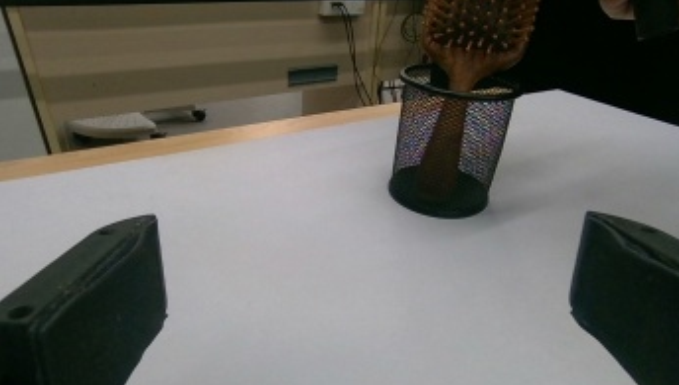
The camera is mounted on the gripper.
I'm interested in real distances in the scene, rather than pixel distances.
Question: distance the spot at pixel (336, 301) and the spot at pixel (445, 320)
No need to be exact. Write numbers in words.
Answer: Six centimetres.

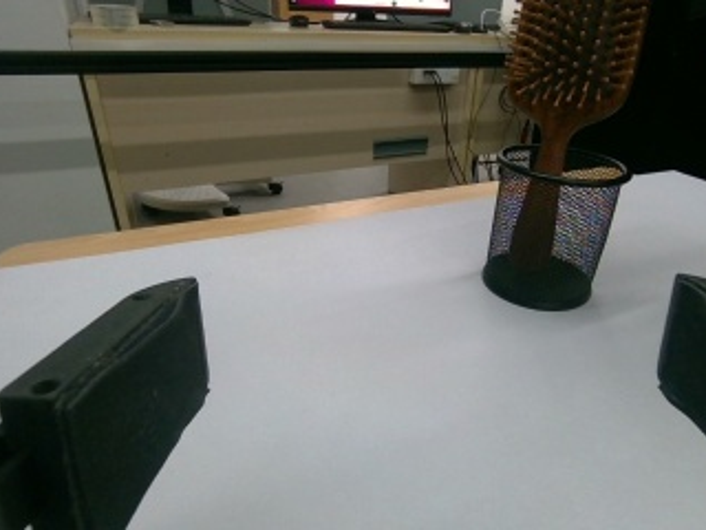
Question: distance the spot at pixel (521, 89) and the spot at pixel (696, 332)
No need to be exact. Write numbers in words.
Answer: Twenty-eight centimetres.

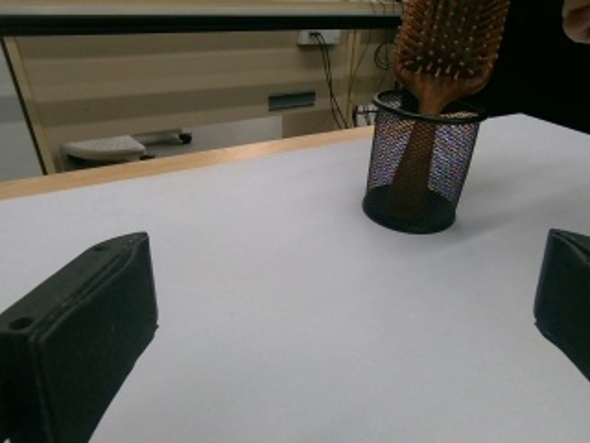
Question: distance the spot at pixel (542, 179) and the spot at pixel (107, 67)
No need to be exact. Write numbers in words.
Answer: One hundred twenty-seven centimetres.

